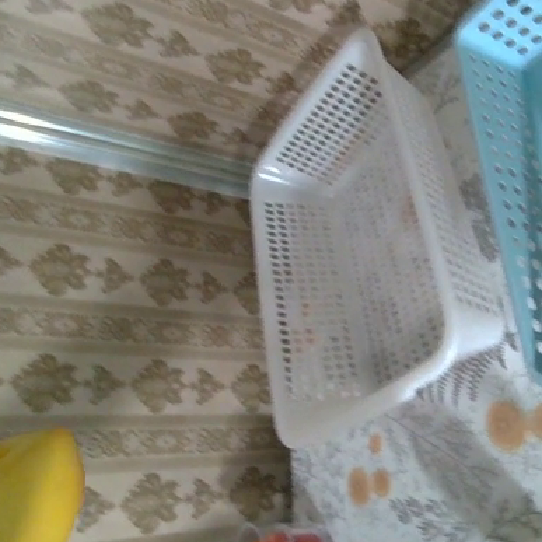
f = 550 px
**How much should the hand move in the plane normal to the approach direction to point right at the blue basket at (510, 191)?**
It's 120 mm right and 60 mm down.

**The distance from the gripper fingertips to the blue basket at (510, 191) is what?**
It's 334 mm.

